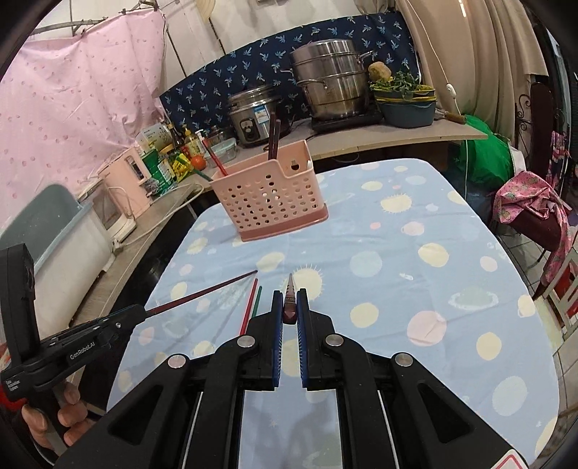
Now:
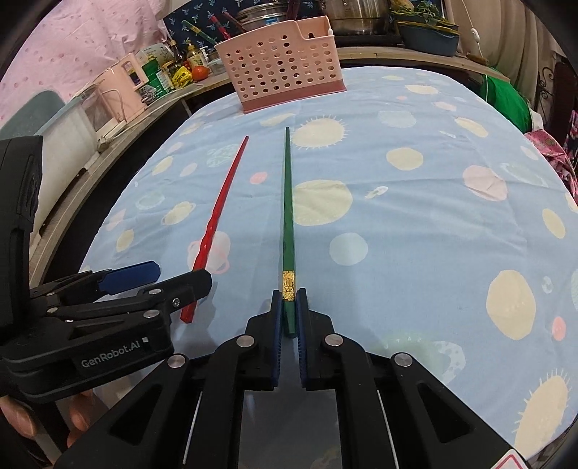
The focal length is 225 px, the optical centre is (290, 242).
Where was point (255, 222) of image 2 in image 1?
hidden
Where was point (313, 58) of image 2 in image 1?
[296, 193]
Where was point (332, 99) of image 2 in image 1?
[315, 233]
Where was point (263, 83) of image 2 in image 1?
[255, 218]
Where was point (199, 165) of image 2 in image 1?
[211, 304]
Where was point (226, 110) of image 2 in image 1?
[226, 229]
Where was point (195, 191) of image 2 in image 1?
[213, 333]
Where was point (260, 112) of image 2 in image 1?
[256, 244]
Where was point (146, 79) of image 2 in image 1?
[149, 175]
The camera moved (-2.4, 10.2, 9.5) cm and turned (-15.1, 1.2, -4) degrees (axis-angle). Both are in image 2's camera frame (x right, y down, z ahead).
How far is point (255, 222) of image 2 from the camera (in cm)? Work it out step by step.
In image 1: hidden, so can't triangulate
Estimated depth: about 17.4 cm
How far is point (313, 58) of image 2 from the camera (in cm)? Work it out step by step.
In image 1: (296, 193)
Lens distortion: too large to triangulate
Estimated depth: about 25.6 cm
